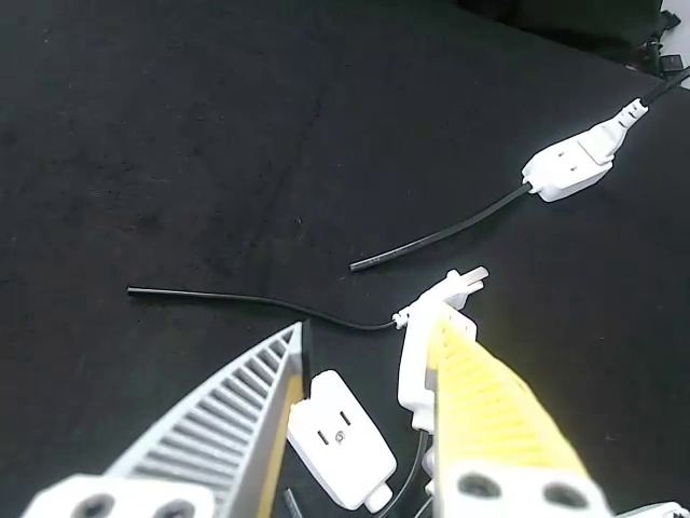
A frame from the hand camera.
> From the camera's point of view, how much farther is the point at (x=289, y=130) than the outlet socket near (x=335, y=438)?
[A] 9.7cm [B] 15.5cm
A
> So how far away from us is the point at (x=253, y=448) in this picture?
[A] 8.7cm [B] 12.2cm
A
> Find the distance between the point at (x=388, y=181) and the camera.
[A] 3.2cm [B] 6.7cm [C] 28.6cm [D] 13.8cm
C
